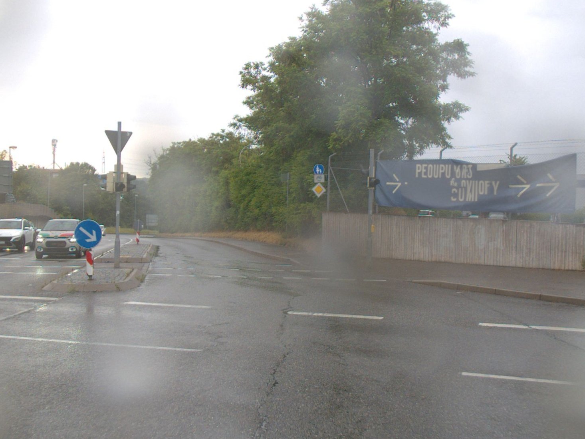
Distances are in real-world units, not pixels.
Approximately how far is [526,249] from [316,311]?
32.1 ft

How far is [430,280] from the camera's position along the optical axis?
14.9 m

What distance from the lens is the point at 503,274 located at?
15913 millimetres

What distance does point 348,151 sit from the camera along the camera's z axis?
29.3 meters

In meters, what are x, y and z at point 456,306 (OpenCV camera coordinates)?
(2.86, 1.45, 11.40)

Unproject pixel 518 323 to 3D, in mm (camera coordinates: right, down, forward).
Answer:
(3291, 1444, 9537)

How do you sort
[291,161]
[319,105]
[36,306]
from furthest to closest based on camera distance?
[291,161]
[319,105]
[36,306]

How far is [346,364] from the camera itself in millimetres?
6835

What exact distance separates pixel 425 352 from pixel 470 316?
2.99 metres

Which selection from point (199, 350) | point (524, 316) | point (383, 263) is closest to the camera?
point (199, 350)

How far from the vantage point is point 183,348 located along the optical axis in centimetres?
753

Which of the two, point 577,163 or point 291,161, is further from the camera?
point 291,161

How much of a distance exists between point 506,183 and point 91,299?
12017 mm

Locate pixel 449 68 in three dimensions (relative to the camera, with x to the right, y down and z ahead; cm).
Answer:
(651, -597, 2705)

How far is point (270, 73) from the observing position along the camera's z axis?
35417 millimetres

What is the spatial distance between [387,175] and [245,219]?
27.4m

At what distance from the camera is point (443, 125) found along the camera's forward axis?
1118 inches

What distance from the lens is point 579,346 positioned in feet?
26.2

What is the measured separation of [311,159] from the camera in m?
28.4

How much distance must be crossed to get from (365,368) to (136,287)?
27.6 ft

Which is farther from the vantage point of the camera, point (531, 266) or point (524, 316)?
point (531, 266)

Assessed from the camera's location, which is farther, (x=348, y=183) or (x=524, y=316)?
(x=348, y=183)

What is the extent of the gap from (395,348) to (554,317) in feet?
12.4
